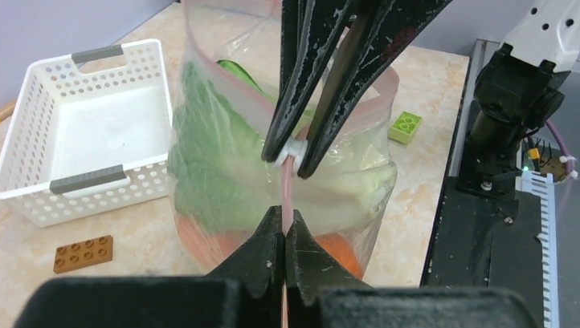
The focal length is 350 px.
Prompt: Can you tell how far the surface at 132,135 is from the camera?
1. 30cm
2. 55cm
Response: 2

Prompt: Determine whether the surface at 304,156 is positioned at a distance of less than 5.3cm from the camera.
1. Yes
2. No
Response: 2

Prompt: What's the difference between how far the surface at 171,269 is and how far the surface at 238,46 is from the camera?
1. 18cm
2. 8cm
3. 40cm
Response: 1

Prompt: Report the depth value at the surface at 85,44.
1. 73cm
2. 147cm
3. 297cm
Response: 1

